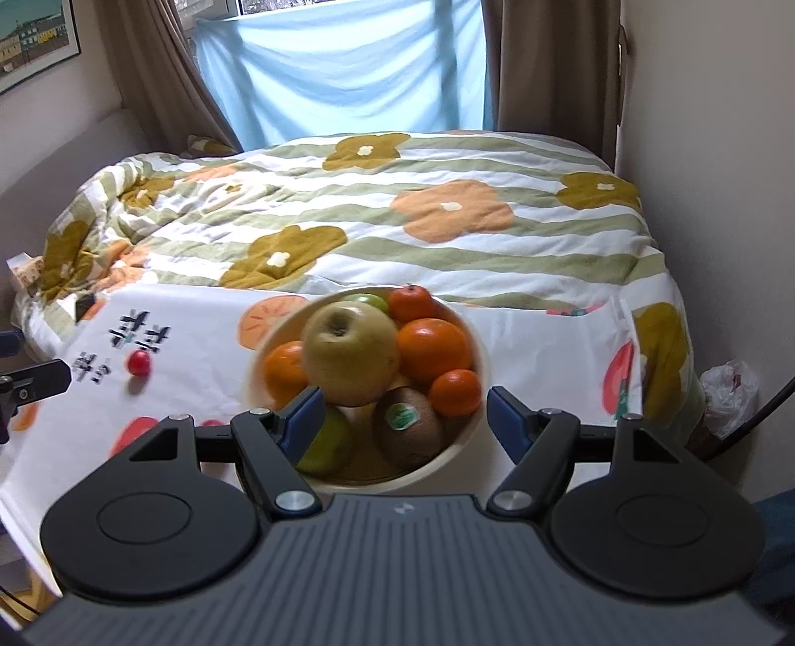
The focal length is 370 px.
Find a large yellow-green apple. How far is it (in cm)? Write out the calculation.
Position in the image: (352, 360)
Edges: (347, 301), (353, 406)
Size in pixels = sqrt((353 - 347)^2 + (406 - 301)^2) = 105 px
Physical size ≈ 7.1 cm
Depth = focal length * physical size / size in pixels = 370 * 7.1 / 105 = 25.0 cm
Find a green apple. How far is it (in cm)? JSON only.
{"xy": [329, 451], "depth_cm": 22.9}
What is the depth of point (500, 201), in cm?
85.3
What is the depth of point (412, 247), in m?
0.759
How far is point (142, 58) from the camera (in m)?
1.145
